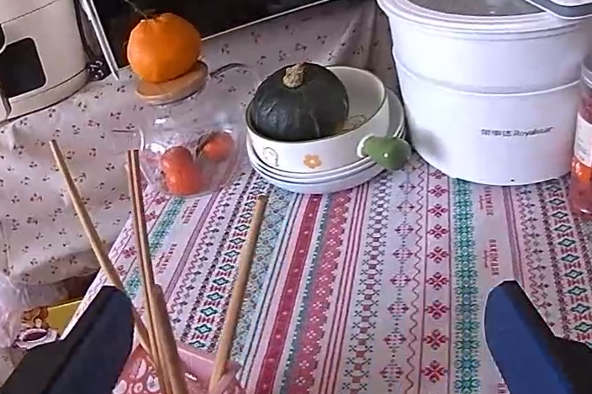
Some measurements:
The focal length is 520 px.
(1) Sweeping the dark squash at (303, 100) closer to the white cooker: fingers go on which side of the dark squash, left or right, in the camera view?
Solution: Left
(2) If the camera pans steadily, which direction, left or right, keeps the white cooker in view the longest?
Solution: Right
